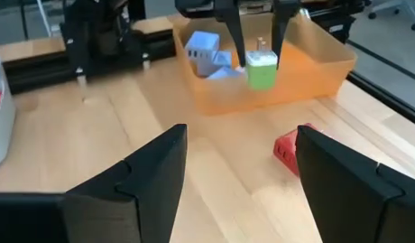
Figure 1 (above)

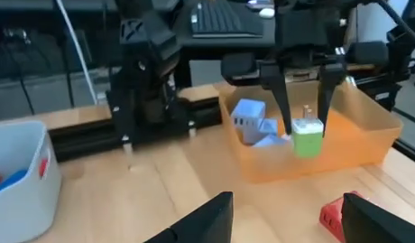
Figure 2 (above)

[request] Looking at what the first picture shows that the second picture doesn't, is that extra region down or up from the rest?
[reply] Down.
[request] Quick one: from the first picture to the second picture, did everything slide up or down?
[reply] Down.
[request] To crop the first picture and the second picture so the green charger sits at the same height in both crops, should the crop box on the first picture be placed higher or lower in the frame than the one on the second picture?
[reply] Higher.
